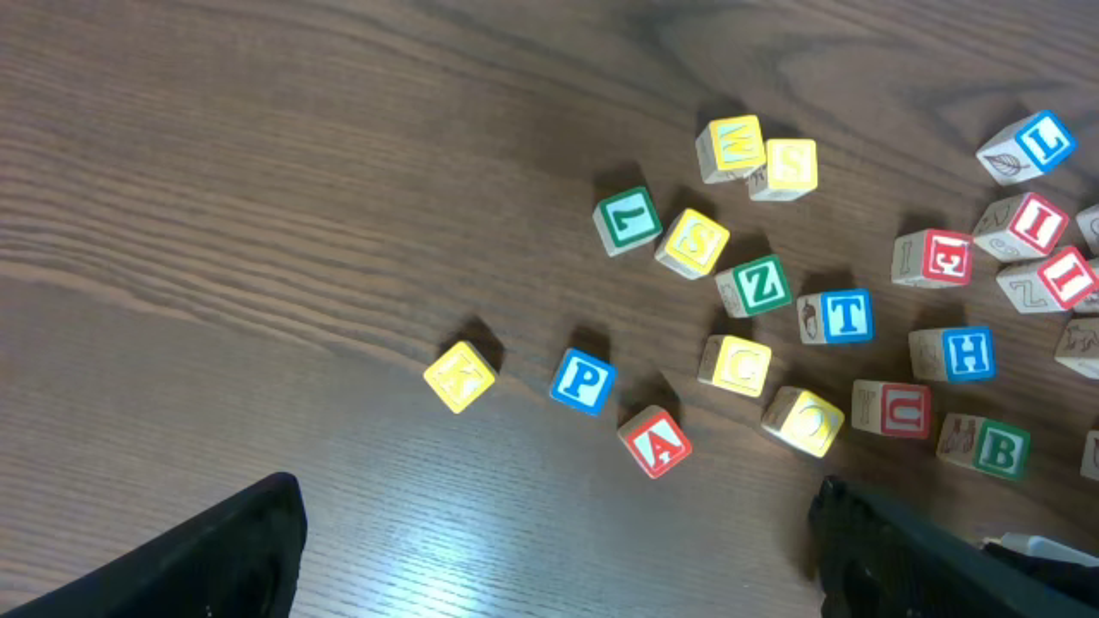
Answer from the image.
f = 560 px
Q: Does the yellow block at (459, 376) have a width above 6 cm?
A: No.
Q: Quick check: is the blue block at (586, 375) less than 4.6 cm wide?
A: Yes.
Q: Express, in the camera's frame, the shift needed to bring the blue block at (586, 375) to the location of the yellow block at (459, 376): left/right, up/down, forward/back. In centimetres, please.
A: 7.2 cm left, then 0.1 cm down, then 0.3 cm back.
